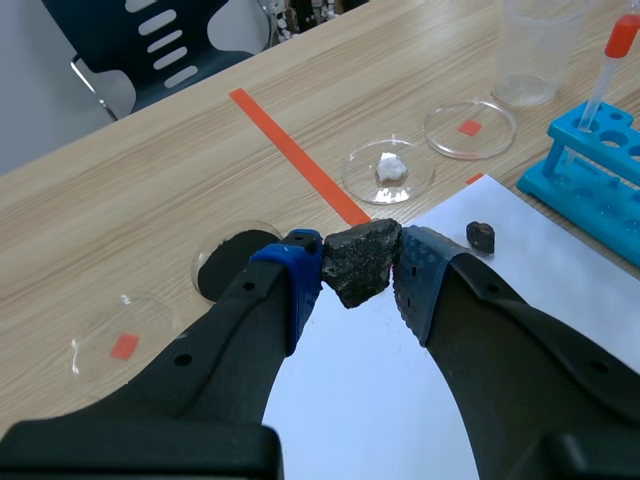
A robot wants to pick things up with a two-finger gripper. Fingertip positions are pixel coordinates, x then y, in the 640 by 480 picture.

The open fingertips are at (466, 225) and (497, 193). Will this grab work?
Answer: No

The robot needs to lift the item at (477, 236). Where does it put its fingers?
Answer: [[450, 235], [506, 249]]

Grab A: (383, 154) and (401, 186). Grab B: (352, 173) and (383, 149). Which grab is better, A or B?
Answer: A

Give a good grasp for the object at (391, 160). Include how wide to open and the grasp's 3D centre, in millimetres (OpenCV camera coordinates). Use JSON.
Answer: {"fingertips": [[374, 185], [403, 158]], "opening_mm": 46, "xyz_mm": [65, -75, 390]}

